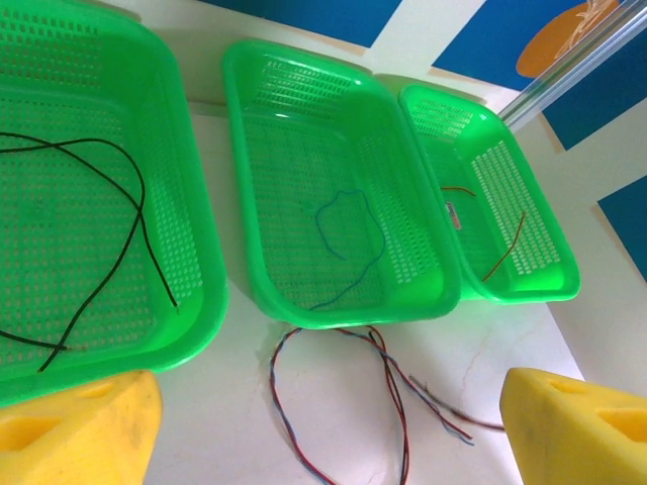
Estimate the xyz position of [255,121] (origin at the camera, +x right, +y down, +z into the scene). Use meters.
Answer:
(-0.097, -0.170, 0.562)

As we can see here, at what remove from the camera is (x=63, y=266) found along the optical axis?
362 mm

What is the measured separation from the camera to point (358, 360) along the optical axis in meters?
0.47

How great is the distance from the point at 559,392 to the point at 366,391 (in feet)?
1.32

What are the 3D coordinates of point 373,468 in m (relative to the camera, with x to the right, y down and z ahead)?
(0.052, 0.239, 0.416)

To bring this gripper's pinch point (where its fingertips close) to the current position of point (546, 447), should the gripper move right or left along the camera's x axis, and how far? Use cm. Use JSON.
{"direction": "right", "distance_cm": 4.2}

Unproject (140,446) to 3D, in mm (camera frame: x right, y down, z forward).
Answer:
(-40, 45, 86)

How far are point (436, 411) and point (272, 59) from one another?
48.7 centimetres

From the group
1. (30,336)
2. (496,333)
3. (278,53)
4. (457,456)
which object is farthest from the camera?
(496,333)

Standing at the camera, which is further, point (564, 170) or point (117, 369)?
point (564, 170)

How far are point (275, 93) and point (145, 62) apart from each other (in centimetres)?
18.2

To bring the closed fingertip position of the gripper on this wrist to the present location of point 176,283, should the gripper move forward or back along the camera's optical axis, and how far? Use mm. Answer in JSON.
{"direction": "forward", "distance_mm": 279}

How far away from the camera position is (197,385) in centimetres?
37.4

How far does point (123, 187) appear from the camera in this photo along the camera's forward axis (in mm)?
423

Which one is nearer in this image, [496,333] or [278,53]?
[278,53]

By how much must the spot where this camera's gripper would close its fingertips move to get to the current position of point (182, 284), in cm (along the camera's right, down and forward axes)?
(-13.1, 0.4, 27.0)

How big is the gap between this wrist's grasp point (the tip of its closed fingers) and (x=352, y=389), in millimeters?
379

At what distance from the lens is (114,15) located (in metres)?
0.41

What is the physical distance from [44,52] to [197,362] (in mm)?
352

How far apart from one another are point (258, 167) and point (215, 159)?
0.182 feet

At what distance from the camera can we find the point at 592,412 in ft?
0.23

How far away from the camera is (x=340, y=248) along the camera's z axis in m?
0.53

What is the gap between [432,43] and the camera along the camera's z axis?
0.59 metres

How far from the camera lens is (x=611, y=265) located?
2.247 feet

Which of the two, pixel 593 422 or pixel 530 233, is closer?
pixel 593 422

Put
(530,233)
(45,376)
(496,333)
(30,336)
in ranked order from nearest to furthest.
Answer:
(45,376)
(30,336)
(496,333)
(530,233)

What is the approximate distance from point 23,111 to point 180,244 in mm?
231
